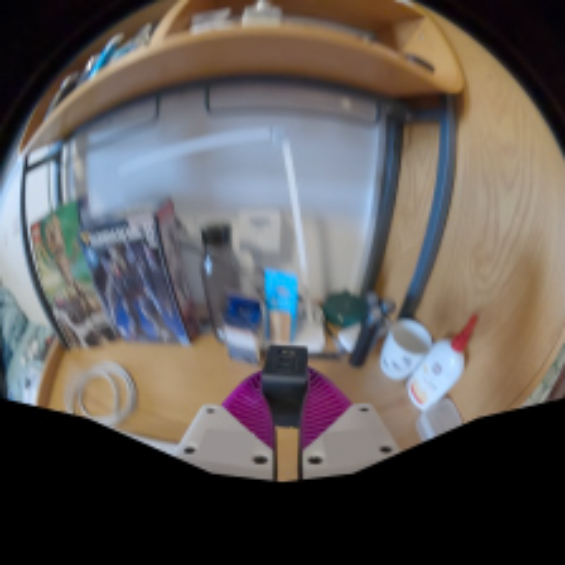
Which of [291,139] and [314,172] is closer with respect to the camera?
[291,139]

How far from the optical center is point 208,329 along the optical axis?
1.631 ft

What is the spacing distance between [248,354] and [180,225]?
12.87 inches

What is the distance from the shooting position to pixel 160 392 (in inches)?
13.26

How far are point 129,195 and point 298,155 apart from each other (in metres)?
0.41

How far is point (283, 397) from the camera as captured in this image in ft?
0.38

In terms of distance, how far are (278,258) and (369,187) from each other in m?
0.29

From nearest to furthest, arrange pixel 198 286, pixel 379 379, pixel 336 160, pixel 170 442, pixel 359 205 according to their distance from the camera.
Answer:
pixel 170 442, pixel 379 379, pixel 336 160, pixel 359 205, pixel 198 286

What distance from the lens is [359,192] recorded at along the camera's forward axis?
1.603ft

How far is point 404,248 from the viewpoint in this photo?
1.480 feet

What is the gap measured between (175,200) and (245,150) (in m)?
0.20

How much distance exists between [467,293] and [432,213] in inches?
6.10

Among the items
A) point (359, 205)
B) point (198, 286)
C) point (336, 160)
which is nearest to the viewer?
point (336, 160)

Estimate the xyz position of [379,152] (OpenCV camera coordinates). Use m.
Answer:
(0.230, -0.308, 0.423)

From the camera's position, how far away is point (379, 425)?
0.07 metres

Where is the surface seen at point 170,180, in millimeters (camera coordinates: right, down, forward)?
(-256, -230, 414)

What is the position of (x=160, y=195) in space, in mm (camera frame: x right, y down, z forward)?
(-286, -201, 427)

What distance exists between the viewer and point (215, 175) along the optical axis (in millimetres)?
428

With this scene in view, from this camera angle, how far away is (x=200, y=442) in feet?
0.21

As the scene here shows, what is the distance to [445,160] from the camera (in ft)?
0.80

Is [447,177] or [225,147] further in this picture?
[225,147]

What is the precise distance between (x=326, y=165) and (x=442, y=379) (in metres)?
0.49
